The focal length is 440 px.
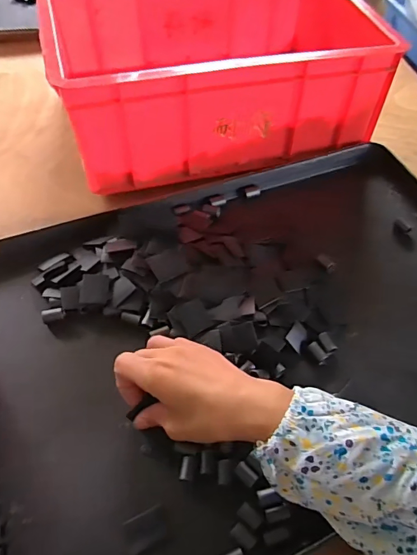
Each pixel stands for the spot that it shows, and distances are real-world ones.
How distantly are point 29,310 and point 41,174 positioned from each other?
214 millimetres

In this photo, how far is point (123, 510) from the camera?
357 mm

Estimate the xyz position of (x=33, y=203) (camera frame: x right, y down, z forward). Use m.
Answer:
(-0.214, -0.089, 0.576)

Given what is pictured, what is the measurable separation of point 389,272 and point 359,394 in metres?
0.17

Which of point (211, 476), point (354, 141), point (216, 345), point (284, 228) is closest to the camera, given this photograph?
point (211, 476)

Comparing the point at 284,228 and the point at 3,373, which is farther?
the point at 284,228

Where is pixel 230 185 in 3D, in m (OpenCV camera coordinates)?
(0.030, -0.114, 0.565)

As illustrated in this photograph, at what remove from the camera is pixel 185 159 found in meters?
0.56

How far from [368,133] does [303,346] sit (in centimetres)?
34.8

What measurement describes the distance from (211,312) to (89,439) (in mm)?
158

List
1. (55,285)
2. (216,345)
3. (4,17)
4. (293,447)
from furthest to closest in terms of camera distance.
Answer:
(4,17) > (55,285) > (216,345) > (293,447)

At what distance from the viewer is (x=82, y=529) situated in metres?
0.35

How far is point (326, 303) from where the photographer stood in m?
0.47

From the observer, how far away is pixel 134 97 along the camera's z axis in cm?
48.2

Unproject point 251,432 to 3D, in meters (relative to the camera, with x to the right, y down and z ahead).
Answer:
(0.031, 0.110, 0.304)

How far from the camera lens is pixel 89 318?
0.46m

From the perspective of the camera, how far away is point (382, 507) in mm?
291

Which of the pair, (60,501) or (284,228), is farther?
(284,228)

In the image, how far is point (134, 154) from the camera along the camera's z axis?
0.53m

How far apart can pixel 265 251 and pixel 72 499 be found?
304 mm

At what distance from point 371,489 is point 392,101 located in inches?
25.24

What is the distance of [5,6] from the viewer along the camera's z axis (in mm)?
875

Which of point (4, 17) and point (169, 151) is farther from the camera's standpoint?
point (4, 17)
